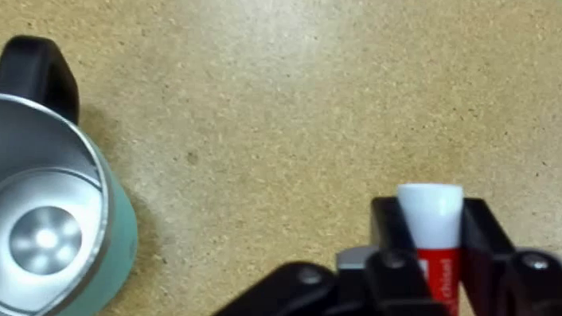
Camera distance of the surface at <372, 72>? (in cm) Approx. 36.1 cm.
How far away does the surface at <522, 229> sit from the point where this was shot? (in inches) Approx. 13.7 in.
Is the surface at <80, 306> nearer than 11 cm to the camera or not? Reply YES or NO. NO.
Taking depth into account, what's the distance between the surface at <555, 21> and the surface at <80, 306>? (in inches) Approx. 13.8 in.
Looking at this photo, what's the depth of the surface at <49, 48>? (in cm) Approx. 25.3 cm.
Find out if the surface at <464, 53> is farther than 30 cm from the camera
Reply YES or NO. YES.
